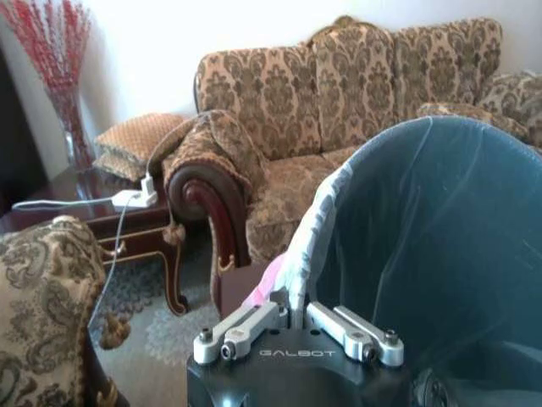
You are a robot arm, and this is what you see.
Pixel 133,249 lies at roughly 4 ft from the camera.
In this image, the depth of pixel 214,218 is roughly 4 ft.
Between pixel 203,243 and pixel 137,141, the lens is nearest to pixel 137,141.
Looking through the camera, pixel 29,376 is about 2 ft away.
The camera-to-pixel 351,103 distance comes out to 6 ft.
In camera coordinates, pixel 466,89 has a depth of 6 ft.
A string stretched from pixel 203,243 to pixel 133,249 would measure 2 ft.
